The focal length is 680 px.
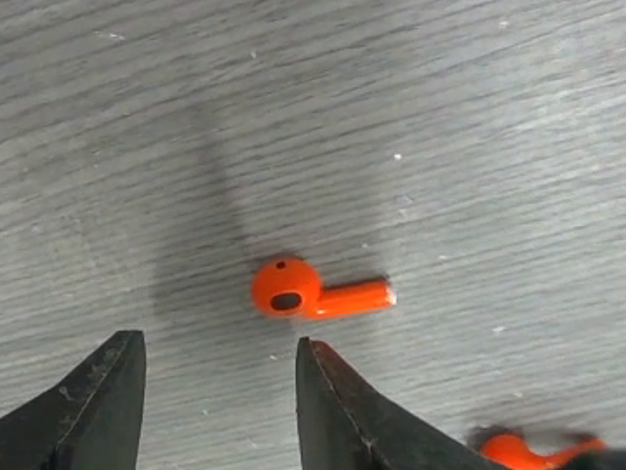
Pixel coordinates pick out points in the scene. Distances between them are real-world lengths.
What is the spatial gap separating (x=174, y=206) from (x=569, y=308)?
9.4 centimetres

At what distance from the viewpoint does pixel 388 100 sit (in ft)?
0.482

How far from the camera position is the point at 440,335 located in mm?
166

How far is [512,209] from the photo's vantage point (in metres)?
0.156

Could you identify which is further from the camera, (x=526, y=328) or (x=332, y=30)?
(x=526, y=328)

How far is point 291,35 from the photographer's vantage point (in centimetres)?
14.1

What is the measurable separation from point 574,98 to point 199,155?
79mm

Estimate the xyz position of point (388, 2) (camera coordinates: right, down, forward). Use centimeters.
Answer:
(1.5, -4.6, 14.1)

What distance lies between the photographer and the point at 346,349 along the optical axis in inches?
6.53

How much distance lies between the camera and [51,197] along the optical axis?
0.149 meters

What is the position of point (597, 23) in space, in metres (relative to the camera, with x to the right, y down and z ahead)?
(0.056, -0.042, 0.144)

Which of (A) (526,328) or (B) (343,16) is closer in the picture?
(B) (343,16)

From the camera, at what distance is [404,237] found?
6.19 inches

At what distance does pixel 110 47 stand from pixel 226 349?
0.243 ft

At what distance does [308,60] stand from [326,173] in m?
0.024

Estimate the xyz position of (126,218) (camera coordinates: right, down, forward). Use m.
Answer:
(-0.043, -0.004, 0.152)

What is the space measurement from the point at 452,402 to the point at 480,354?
0.048 feet

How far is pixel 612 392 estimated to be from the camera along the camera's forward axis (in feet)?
0.569

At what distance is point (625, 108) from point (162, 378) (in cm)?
12.0

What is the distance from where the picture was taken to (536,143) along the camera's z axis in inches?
5.98
